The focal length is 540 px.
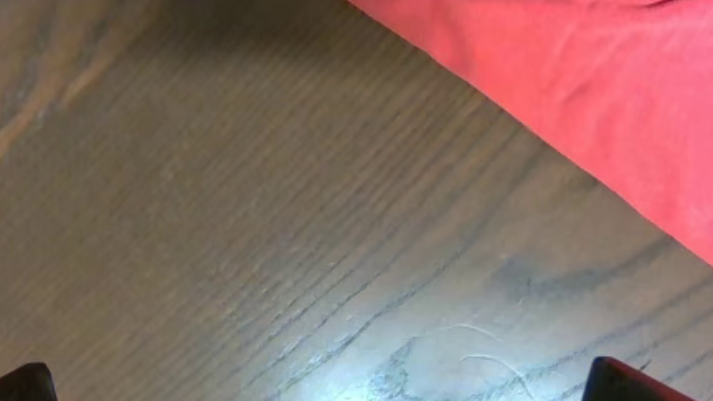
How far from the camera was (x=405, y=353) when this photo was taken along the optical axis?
0.774 ft

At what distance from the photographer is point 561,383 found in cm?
23.6

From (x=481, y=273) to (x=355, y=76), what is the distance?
9.9 cm

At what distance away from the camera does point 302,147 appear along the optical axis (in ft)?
0.75

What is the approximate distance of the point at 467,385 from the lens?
0.24 metres

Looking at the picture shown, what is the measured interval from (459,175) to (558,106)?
0.157 ft

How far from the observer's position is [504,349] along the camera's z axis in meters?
0.23

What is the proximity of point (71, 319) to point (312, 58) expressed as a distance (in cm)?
16.2

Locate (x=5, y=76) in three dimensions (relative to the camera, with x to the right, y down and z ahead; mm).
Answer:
(-158, -56, 228)

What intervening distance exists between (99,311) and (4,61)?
120 mm

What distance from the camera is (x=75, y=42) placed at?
227 millimetres

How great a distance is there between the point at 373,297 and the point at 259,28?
0.12 meters

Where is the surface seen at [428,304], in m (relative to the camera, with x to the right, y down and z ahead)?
(0.030, 0.045, 0.234)

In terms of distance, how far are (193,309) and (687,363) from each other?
0.699 feet

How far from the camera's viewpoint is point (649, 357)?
23.4 centimetres

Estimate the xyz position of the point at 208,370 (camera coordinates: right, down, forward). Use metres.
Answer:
(-0.068, 0.078, 0.238)

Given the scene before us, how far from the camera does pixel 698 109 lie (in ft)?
0.73

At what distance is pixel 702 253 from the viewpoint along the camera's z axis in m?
0.23
